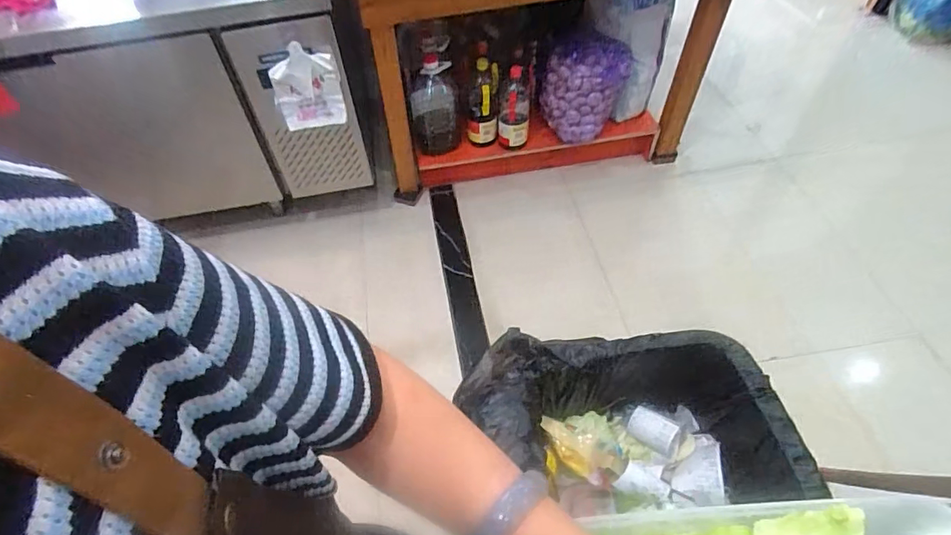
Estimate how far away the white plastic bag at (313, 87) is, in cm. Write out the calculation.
Edges: (293, 41), (311, 130)
Physical size ≈ 25.8 cm
Apparent size = sqrt((311 - 293)^2 + (130 - 41)^2) = 91 px
Focal length ≈ 500 px
Distance from the camera = focal length * physical size / apparent size = 500 * 25.8 / 91 = 141.8 cm
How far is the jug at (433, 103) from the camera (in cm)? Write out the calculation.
Edges: (427, 52), (441, 155)
Physical size ≈ 37.3 cm
Apparent size = sqrt((441 - 427)^2 + (155 - 52)^2) = 104 px
Distance from the camera = focal length * physical size / apparent size = 500 * 37.3 / 104 = 179.3 cm
